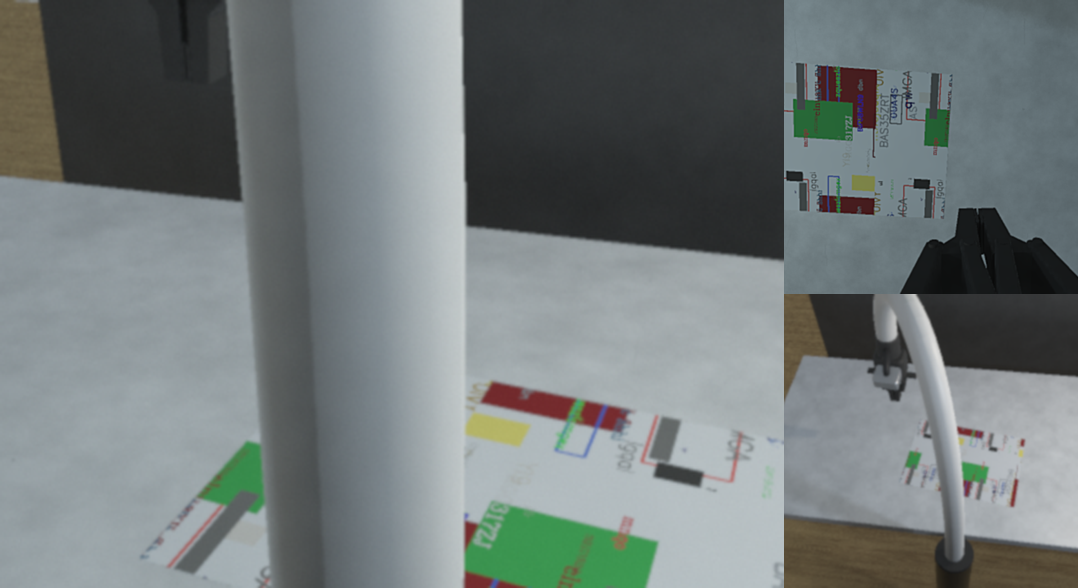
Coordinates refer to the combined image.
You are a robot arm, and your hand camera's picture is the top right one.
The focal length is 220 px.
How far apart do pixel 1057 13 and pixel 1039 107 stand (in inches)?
4.97

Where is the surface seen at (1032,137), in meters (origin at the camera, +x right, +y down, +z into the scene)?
(0.147, -0.015, 0.305)

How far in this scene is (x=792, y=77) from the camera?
0.335 metres

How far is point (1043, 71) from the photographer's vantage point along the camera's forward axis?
29.2cm

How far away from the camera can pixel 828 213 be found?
0.356 metres

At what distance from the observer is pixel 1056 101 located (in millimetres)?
295

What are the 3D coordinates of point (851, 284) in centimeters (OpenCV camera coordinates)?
(-12.0, 21.3, 36.8)

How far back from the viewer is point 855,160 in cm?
34.0

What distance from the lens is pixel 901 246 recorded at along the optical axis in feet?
1.149

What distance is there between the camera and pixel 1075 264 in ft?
1.055

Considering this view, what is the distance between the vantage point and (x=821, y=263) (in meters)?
0.369

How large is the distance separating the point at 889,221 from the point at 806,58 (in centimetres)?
25.5

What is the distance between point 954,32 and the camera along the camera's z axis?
0.301m

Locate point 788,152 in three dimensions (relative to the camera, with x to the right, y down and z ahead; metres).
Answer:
(-0.199, 0.007, 0.350)
